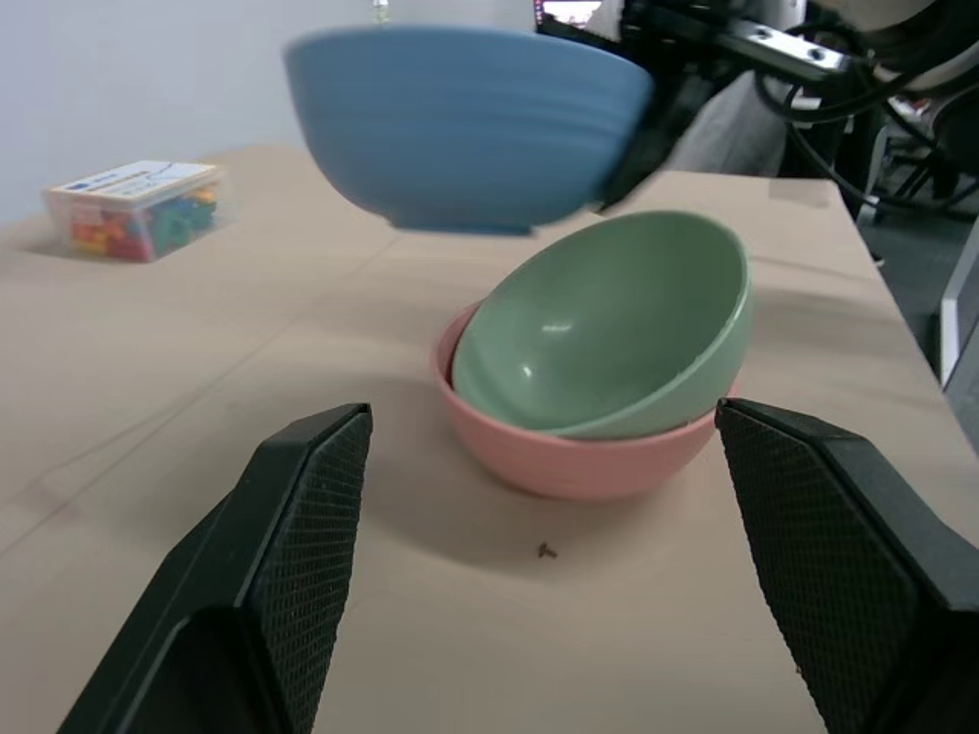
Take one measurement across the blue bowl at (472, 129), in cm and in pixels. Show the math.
Actual size ≈ 12.3 cm
Edges: (301, 120), (628, 138)
Size in pixels = √((628 - 301)² + (138 - 120)²) = 327 px
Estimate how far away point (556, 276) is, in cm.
30.4
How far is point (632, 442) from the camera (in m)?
0.217
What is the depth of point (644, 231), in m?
0.275
